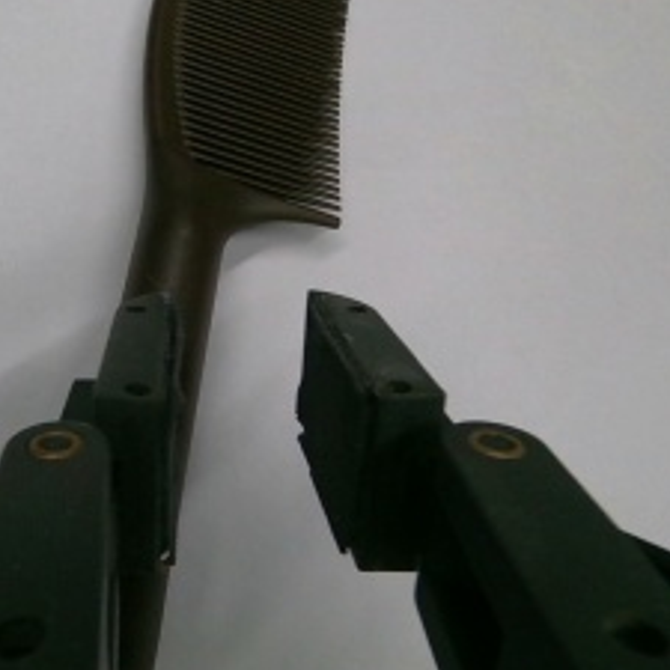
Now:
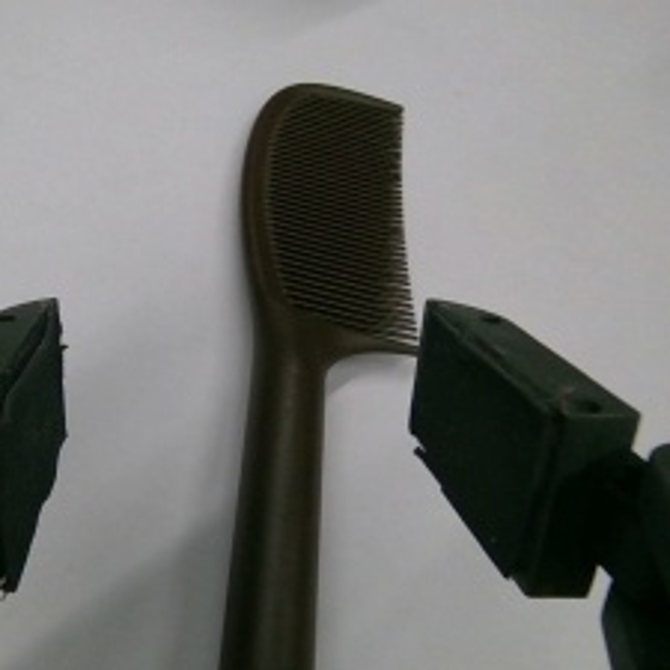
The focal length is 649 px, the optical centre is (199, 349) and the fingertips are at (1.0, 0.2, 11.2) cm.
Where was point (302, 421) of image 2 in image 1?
[187, 294]
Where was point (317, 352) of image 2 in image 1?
[216, 218]
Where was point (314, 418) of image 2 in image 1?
[202, 292]
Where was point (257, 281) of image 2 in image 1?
[155, 127]
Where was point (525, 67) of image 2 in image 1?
out of view
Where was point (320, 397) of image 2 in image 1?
[213, 269]
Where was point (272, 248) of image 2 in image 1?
[177, 91]
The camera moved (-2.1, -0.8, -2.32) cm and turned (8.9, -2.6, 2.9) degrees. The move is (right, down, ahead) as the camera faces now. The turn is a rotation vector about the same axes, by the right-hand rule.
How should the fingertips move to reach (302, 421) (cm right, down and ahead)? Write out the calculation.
Same point in image 1: (187, 294)
Lens distortion: small
Corrected for the turn = (187, 294) rotated by (-8.9, 2.6, -2.9) degrees = (216, 395)
Disparity in x = 216 - 302 = -86 px
Pixels from centre = 216 - 199 = 17 px
Depth = (focal length * move right - pixels from centre * move ahead) / disparity = (649 * (-2.1) - 17 * (-2.32)) / (-86) = (-1362.9 - (-39.44)) / (-86) = -1323.46 / (-86) = 15.4 cm
Right of the camera = (x - centre x) * depth / focal length = (302 - 199) * 15.4 / 649 = 2.4 cm
Down from the camera = (y - centre y) * depth / focal length = (421 - 349) * 15.4 / 649 = 1.7 cm
From the fingertips = (right, down, depth) - fingertips = (2.4, 1.7, 15.4) - (1.0, 0.2, 11.2) = (1.4, 1.5, 4.2) cm
Would closing now pinch that exact spot? no
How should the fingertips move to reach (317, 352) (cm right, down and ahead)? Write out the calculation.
Same point in image 1: (216, 218)
Lens distortion: small
Corrected for the turn = (216, 218) rotated by (-8.9, 2.6, -2.9) degrees = (241, 319)
Disparity in x = 241 - 317 = -76 px
Pixels from centre = 241 - 199 = 42 px
Depth = (focal length * move right - pixels from centre * move ahead) / disparity = (649 * (-2.1) - 42 * (-2.32)) / (-76) = (-1362.9 - (-97.44)) / (-76) = -1265.46 / (-76) = 16.7 cm
Right of the camera = (x - centre x) * depth / focal length = (317 - 199) * 16.7 / 649 = 3.0 cm
Down from the camera = (y - centre y) * depth / focal length = (352 - 349) * 16.7 / 649 = 0.1 cm
From the fingertips = (right, down, depth) - fingertips = (3.0, 0.1, 16.7) - (1.0, 0.2, 11.2) = (2.0, -0.1, 5.5) cm
Would closing now pinch that exact spot? no
